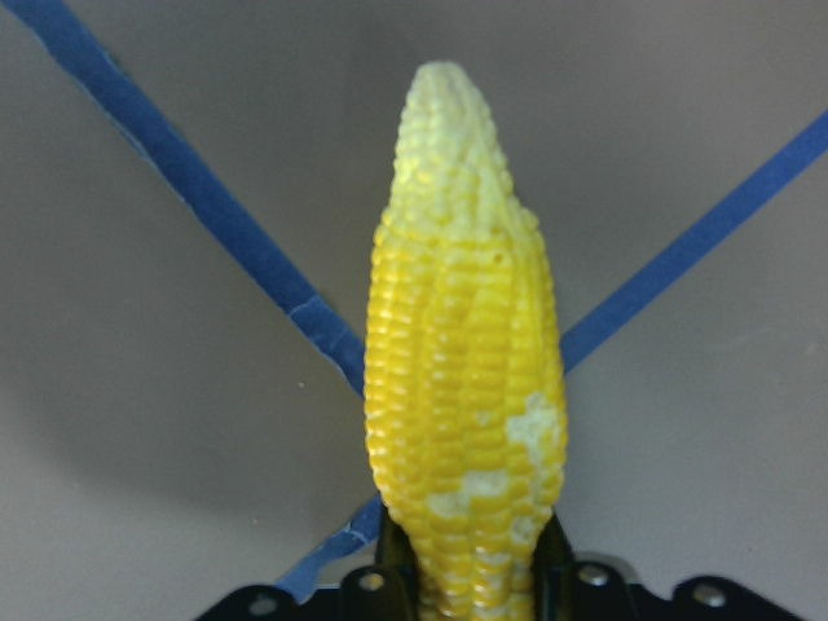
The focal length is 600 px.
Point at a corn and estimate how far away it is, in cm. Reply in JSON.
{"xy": [467, 419], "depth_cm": 11.4}
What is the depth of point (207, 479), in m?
0.156
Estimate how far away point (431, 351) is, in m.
0.116
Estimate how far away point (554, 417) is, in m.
0.120
